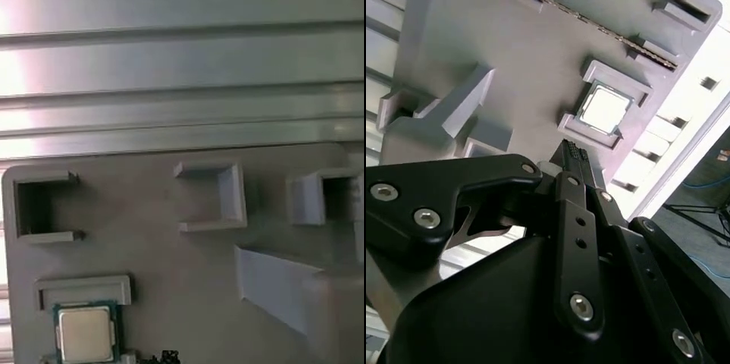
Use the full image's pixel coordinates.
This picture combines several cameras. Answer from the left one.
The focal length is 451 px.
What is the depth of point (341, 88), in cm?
29.2
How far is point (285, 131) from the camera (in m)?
0.29
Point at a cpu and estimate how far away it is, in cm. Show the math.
Pixel: (85, 334)
Edges: (55, 335), (119, 330)
Size in the image = sqrt((119 - 55)**2 + (335 - 330)**2) = 64 px
Real size ~ 3.7 cm
Distance from the camera = focal length * real size / size in the image = 451 * 3.7 / 64 = 26.1 cm
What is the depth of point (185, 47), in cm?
29.0
